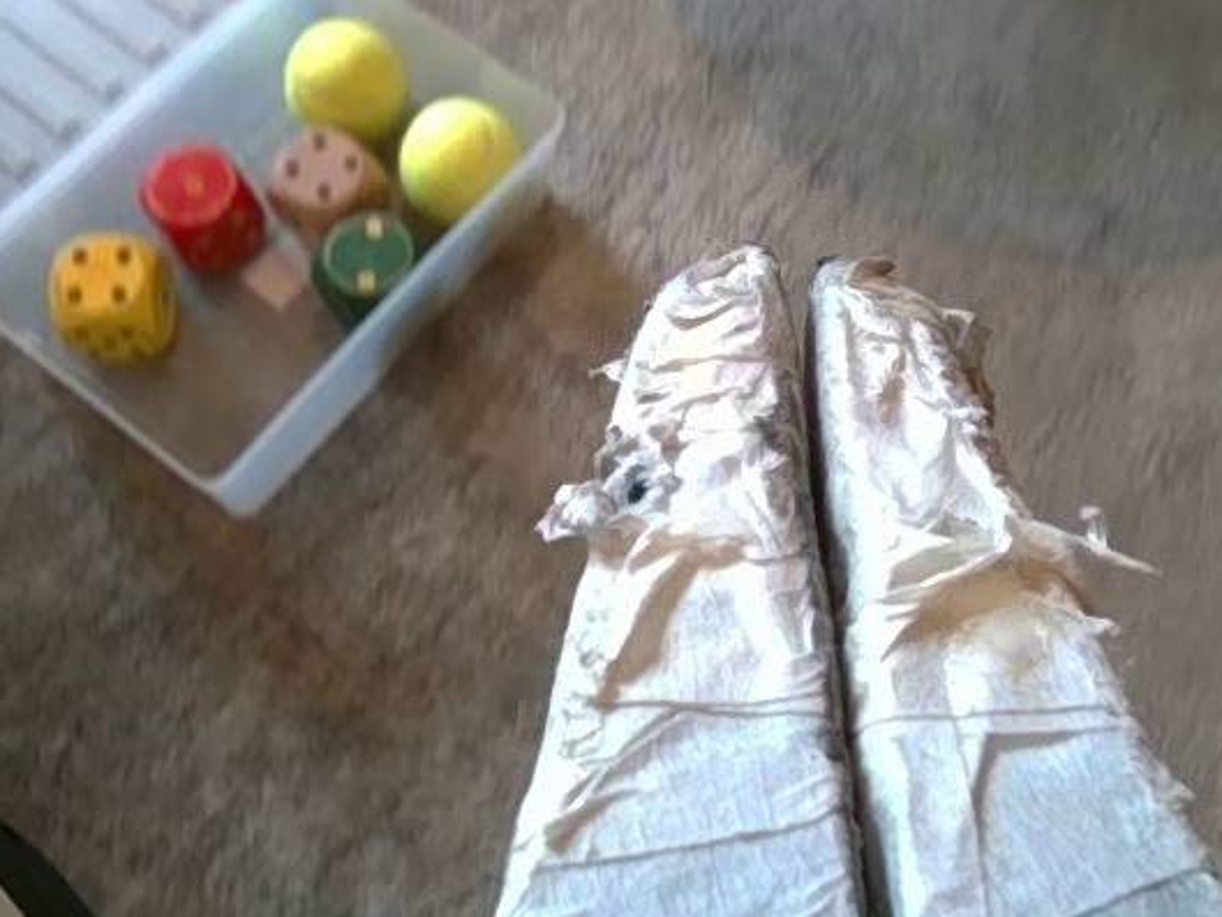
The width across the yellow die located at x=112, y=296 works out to 6.2 cm.
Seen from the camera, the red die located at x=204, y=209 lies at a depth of 77.5 cm.
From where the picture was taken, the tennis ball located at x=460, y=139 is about 78.7 cm away.
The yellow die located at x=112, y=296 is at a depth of 75.0 cm.
